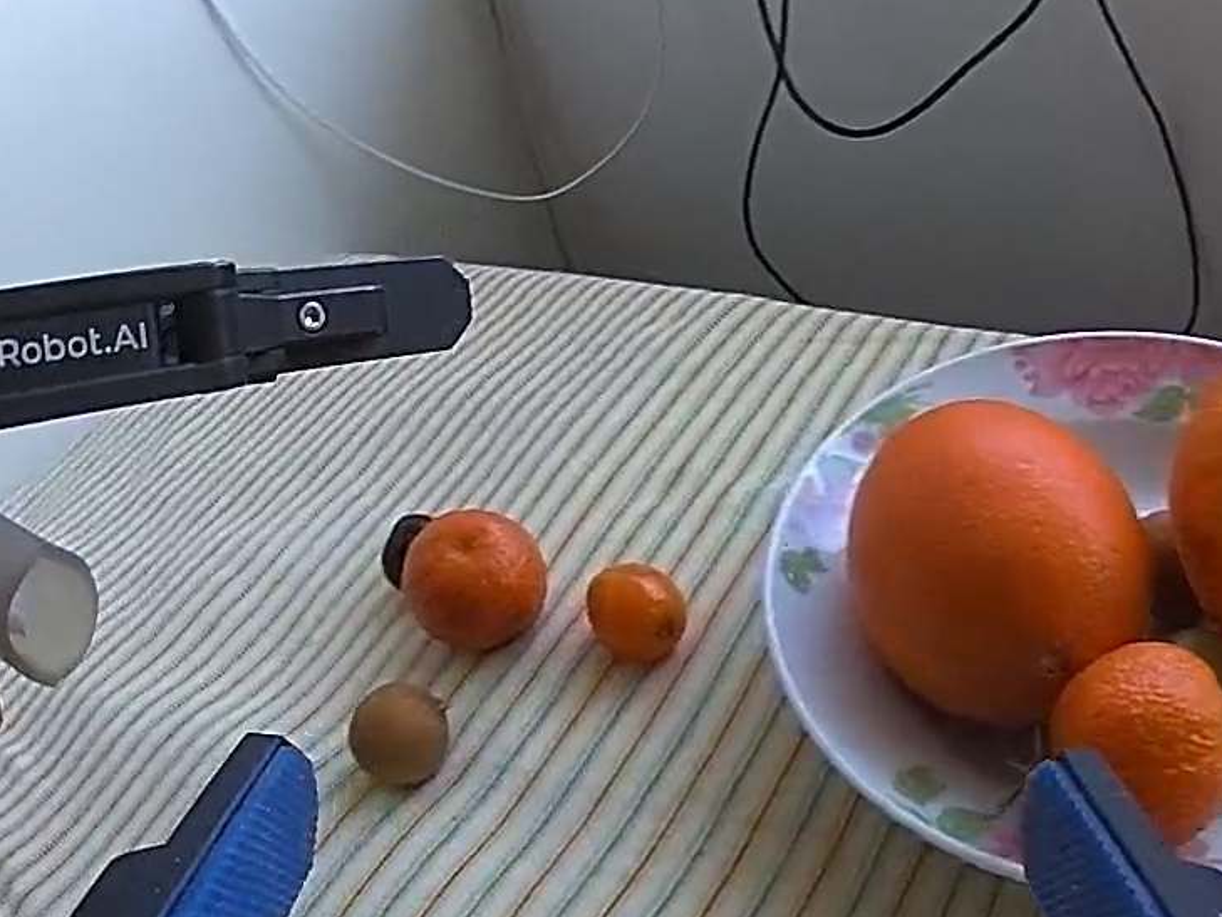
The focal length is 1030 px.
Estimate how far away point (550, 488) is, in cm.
33.0
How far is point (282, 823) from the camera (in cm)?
10.3
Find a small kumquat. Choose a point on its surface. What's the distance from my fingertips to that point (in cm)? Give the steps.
Where the fingertips would meet: at (668, 763), depth ≈ 12.9 cm
Small kumquat: at (634, 612), depth ≈ 26.0 cm
Forward = object depth - fingertip depth = 26.0 - 12.9 = 13.1 cm
Right of the fingertips ≈ -0.7 cm
Down from the fingertips ≈ -0.3 cm
Distance = √(forward² + right² + down²) = √(13.1² + (-0.7)² + (-0.3)²) = 13.1 cm
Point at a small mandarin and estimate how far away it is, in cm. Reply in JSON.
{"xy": [1145, 738], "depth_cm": 15.4}
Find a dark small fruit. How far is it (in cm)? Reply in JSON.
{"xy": [404, 540], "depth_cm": 30.0}
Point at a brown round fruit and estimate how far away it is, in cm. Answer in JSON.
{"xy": [399, 733], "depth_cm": 24.1}
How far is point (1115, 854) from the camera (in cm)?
8.7
